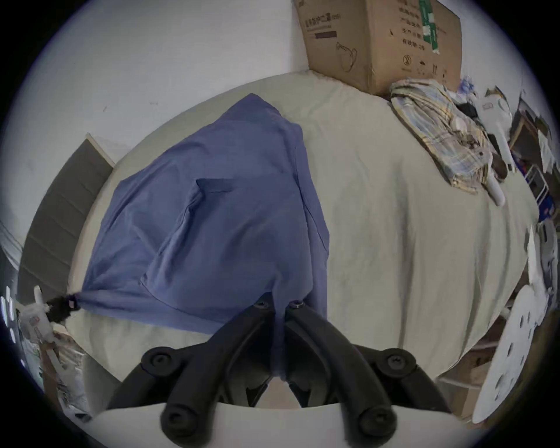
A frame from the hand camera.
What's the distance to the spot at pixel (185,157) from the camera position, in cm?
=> 31.2cm
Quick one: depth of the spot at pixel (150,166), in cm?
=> 34.1cm
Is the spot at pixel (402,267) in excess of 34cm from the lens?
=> no
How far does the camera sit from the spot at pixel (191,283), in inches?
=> 6.5in
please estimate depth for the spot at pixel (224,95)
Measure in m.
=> 0.633m
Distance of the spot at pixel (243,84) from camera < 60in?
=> yes
